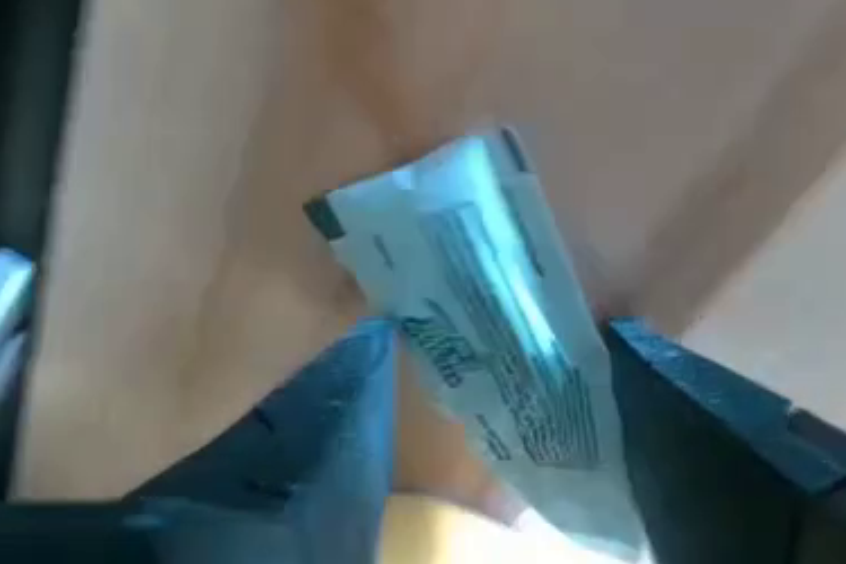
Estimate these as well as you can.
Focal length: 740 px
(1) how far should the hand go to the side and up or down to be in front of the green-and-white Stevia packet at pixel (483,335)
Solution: left 0.2 inches / up 0.3 inches
